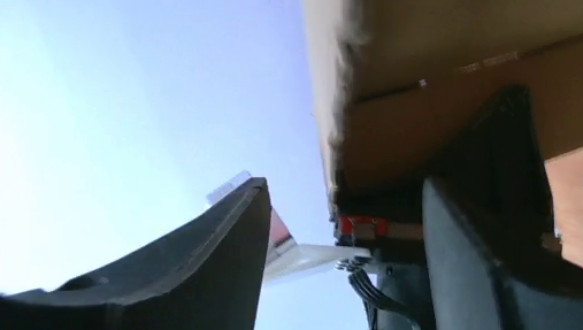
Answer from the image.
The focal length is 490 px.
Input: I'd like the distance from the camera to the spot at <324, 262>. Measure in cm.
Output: Roughly 23 cm from the viewpoint.
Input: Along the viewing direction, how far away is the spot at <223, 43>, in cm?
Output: I'd say 75 cm.
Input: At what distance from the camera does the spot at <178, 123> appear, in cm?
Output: Roughly 76 cm from the viewpoint.
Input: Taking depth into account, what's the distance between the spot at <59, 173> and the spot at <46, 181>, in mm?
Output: Roughly 22 mm.
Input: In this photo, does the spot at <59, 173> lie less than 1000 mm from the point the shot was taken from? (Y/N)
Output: Y.
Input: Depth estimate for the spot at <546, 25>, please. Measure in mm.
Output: I'd estimate 229 mm.
